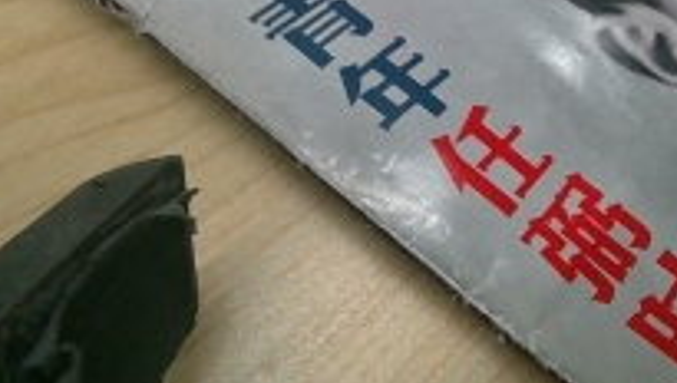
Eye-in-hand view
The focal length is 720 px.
For the surface at x=414, y=21 versus the surface at x=539, y=282, the deeper object is the surface at x=414, y=21.
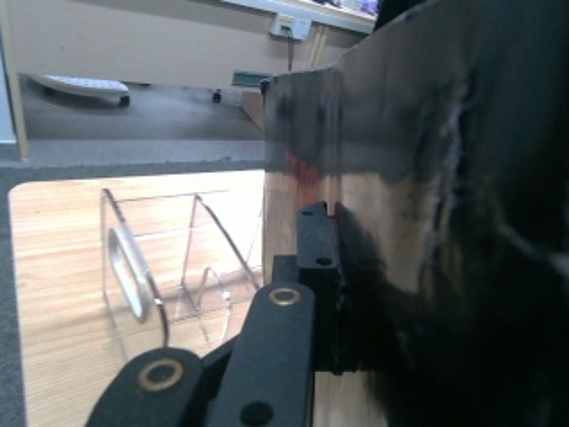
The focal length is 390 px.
For the surface at x=175, y=281 versus the surface at x=0, y=114, the deeper object is the surface at x=0, y=114.
